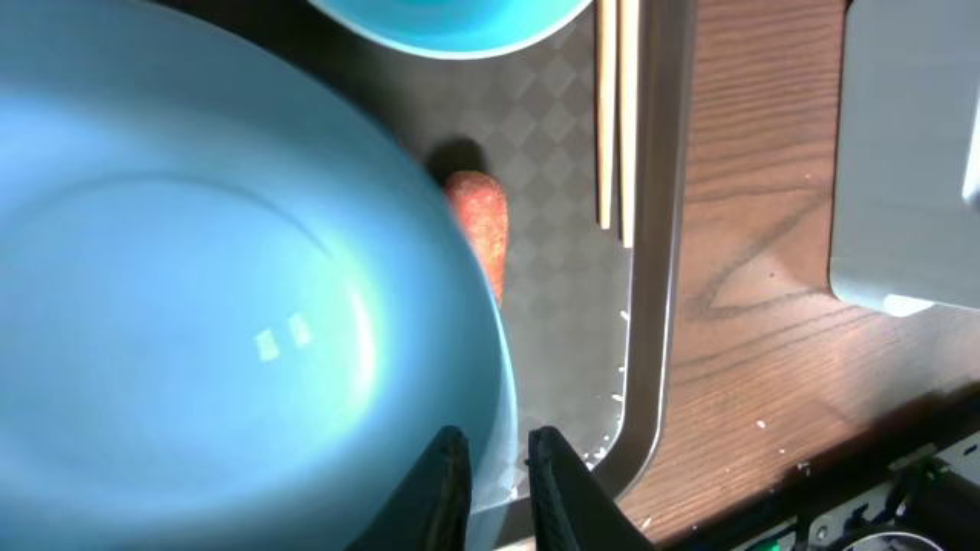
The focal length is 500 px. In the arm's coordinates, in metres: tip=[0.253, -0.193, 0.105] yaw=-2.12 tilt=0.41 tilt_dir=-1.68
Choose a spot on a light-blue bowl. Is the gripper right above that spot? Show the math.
Light-blue bowl: at (447, 29)
Spot straight below the gripper: (402, 312)
Gap right in the picture ~ 0.018 m
Gap up in the picture ~ 0.090 m
Picture right, in the arm's axes = (cos(yaw), sin(yaw)) = (cos(-2.12), sin(-2.12)) = (-0.522, -0.853)
Picture up, in the arm's axes = (-sin(yaw), cos(yaw)) = (0.853, -0.522)
Move = gap right * picture right + gap up * picture up = 0.018 * (-0.522, -0.853) + 0.090 * (0.853, -0.522) = (0.067, -0.062) m
New position = tip + move = (0.253, -0.193) + (0.067, -0.062) = (0.320, -0.255) m
Length of the move = sqrt(0.067**2 + (-0.062)**2) = 0.091 m
Lined up (within 0.02 m)? 0.091 >= 0.02, so no
